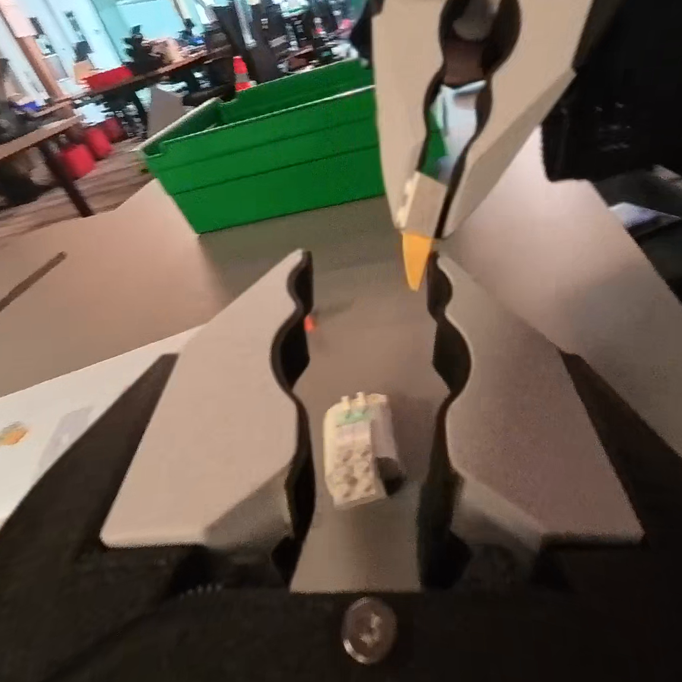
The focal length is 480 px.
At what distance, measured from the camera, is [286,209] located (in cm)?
49.1

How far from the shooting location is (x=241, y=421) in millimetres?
82

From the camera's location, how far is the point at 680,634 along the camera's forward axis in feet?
0.176

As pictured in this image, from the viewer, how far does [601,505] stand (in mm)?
66

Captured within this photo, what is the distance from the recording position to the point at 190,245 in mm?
517

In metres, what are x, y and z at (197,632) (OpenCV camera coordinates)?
(-0.015, 0.030, 0.054)

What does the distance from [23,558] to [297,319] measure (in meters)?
0.058

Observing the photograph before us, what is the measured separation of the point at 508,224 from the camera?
347 millimetres

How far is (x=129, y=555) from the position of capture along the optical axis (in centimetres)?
6.5

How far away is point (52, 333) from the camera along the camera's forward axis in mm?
441

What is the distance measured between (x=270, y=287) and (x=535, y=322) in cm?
19.0

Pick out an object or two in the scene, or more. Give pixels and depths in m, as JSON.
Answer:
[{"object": "grey table", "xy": [115, 289], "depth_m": 0.480}, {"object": "small white lego assembly", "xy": [361, 450], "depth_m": 0.198}]

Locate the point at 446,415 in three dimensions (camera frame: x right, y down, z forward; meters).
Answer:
(0.018, 0.012, 0.081)
